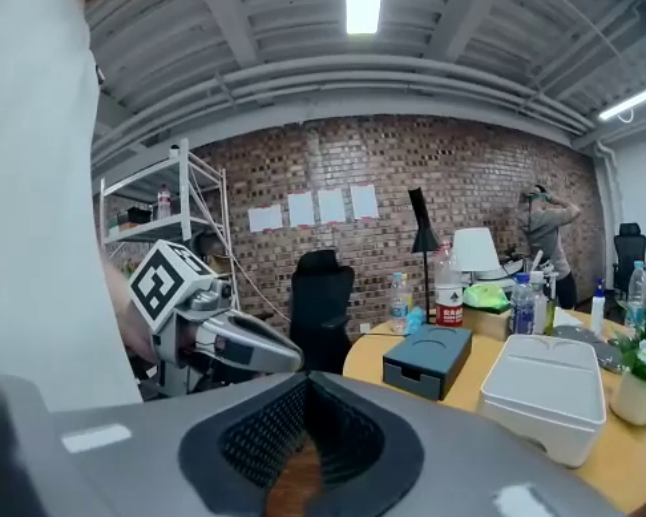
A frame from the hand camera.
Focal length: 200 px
By my estimate, the spot at pixel column 323, row 113 is 5.5 ft from the camera.
By my estimate, the spot at pixel column 387, row 97 is 5.3 ft from the camera.
Measured from the camera, the spot at pixel column 309, row 294 is 4.6 ft away.
The distance between the camera and the spot at pixel column 174, row 342 comes out to 0.5 ft.
The z-distance from the camera to the spot at pixel column 174, row 213 is 5.4 ft.
